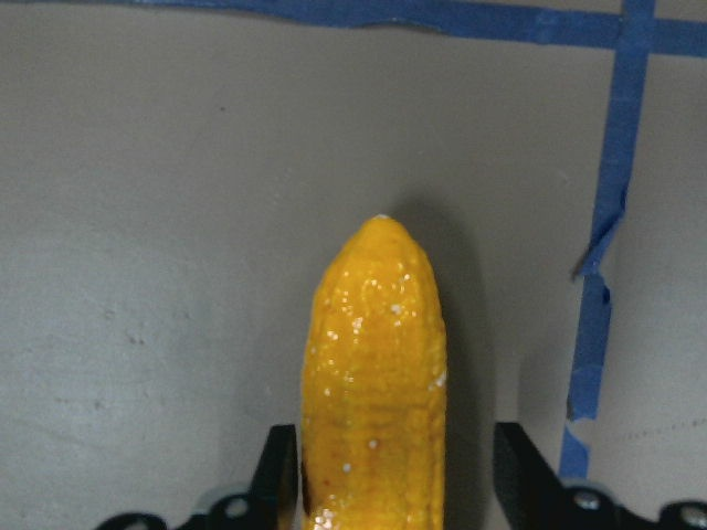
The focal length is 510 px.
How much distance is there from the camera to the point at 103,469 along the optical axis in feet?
0.548

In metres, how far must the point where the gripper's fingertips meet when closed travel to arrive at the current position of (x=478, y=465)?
0.030

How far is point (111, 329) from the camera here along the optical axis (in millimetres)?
160

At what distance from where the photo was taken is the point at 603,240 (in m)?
0.157

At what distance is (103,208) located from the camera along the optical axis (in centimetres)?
15.4

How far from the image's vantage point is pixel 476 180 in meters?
0.154

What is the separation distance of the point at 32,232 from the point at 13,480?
0.275 feet

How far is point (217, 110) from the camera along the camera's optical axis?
150 mm

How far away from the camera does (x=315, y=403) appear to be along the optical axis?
0.433ft

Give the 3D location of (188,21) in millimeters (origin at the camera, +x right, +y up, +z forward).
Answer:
(-49, 69, 146)

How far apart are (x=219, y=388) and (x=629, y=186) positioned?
0.142m

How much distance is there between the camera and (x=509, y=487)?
0.453ft

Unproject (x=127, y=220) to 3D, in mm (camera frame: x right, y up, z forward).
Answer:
(-70, 13, 155)

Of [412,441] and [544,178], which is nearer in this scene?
[412,441]

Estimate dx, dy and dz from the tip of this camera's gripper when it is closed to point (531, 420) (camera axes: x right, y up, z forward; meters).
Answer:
(0.045, 0.008, 0.006)

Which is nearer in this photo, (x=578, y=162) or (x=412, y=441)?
(x=412, y=441)

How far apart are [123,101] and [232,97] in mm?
32

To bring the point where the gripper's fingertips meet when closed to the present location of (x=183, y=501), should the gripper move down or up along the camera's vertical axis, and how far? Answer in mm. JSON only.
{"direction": "down", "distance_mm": 20}

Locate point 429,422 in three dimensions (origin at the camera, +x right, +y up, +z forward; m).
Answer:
(0.018, -0.041, 0.131)

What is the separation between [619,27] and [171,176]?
138mm

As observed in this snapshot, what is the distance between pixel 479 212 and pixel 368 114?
0.045 m

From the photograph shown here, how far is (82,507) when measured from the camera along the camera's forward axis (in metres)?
0.169

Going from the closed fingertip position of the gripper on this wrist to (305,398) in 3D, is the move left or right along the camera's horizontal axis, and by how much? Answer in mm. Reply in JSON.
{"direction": "left", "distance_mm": 25}

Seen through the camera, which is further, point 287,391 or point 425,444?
point 287,391
